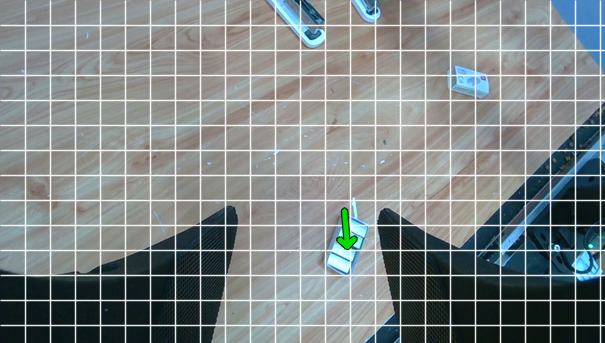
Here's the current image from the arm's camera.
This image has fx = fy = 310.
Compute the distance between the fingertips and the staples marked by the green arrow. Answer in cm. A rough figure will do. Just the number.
18
